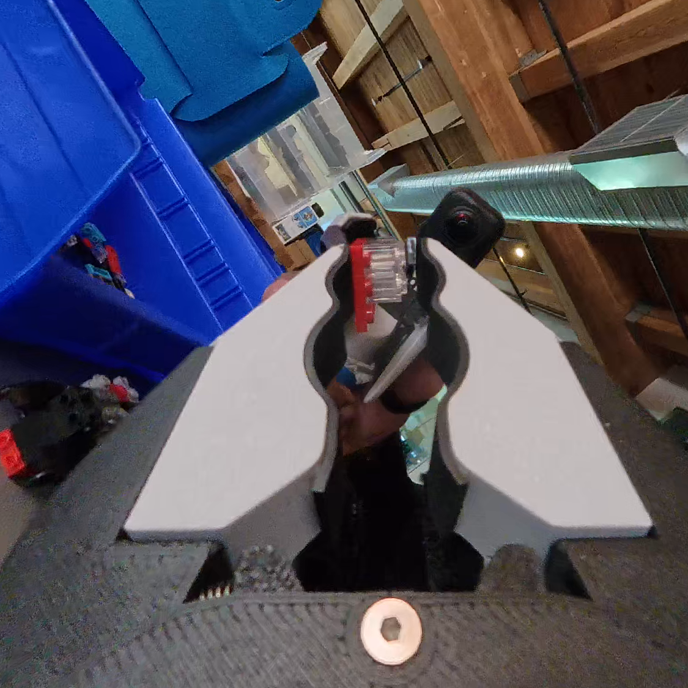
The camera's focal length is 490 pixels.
Input: Depth estimate for the surface at (114, 527), please. I need it in cm.
Output: 7.0
Input: Estimate depth: the surface at (554, 469). I need it in cm.
Output: 7.0
Input: Tell me how far into the scene the surface at (491, 150) sits, measured from the camera. I need it in cm.
Output: 379.2
Input: Where along the depth axis is the surface at (16, 11), counting from the camera? I need it in cm.
Output: 19.8
Input: From where this photo was taken, how far away is the surface at (342, 528)? I need it in cm.
Output: 32.9
Input: Looking at this photo, what's the depth of the surface at (617, 39)? I need it in cm.
Output: 250.4
Input: Camera distance of the surface at (237, 233)? I need it in cm.
Output: 39.3
